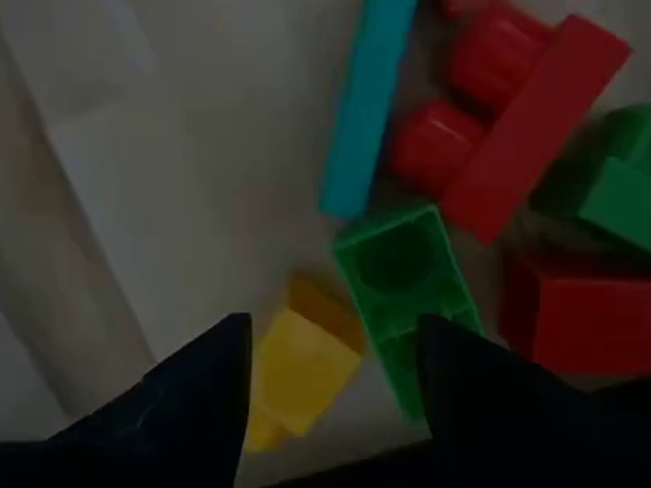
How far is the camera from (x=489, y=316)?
0.638ft

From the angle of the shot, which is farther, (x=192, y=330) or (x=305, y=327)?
(x=192, y=330)

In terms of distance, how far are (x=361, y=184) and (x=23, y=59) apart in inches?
4.82

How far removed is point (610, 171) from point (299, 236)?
0.320 feet

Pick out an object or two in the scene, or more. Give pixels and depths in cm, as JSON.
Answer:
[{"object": "small yellow block", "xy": [297, 362], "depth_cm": 16.7}, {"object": "green block", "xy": [401, 279], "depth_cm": 17.5}]

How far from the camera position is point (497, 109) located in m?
0.152

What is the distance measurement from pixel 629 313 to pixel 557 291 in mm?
22

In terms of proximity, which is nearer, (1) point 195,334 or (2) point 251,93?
(2) point 251,93

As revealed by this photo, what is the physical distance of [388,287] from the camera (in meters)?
0.173

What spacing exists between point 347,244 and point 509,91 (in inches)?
2.45

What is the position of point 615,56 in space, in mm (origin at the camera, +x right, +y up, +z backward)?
(76, 49, -141)

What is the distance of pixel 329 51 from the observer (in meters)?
0.170

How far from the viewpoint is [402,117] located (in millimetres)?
175

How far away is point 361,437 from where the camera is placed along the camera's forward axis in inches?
8.15

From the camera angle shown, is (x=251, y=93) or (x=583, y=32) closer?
(x=583, y=32)

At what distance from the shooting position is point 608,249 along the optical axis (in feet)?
0.600

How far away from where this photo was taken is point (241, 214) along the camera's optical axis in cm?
18.3

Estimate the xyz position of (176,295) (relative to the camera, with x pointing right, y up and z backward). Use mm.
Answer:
(-56, -19, -191)
